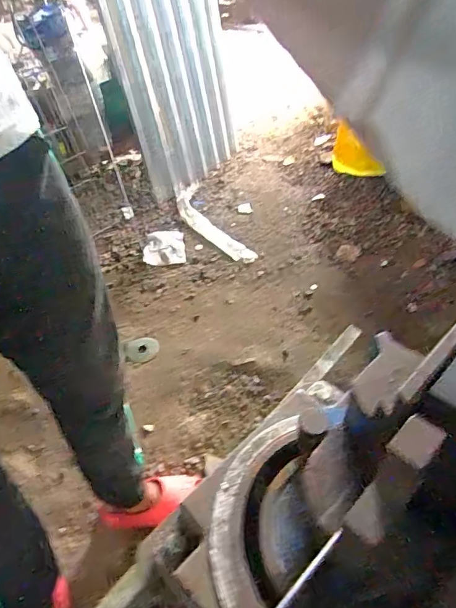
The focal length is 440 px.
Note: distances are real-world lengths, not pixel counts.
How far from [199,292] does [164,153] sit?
690mm

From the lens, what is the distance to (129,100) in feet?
5.33

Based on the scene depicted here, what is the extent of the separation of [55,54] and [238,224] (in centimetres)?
92.9

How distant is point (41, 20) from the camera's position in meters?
1.58

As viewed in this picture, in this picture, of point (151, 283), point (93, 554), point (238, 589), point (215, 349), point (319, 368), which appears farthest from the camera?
point (151, 283)

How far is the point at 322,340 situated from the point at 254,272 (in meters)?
0.37

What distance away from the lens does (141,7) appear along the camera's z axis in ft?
5.27

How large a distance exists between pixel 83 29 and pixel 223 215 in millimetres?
940

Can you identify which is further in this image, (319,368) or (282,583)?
(319,368)

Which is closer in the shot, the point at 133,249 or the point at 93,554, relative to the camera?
the point at 93,554

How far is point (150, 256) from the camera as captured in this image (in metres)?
1.66

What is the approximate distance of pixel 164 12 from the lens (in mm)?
1703

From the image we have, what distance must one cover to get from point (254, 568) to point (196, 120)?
6.150 ft

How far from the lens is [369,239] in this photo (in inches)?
63.13

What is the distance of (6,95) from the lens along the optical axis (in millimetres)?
441

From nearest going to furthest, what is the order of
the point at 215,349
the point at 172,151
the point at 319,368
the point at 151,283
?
the point at 319,368
the point at 215,349
the point at 151,283
the point at 172,151

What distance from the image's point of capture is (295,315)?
1424mm

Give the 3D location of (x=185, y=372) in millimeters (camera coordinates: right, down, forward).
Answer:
(-125, 198, 1276)

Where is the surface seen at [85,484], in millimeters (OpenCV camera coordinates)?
(-339, 429, 1040)

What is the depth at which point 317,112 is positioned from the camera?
236.1 cm

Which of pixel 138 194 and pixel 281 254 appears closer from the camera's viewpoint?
pixel 281 254

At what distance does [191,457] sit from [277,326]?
499 millimetres

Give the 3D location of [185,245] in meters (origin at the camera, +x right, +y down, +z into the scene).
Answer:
(-0.164, -0.228, 1.696)
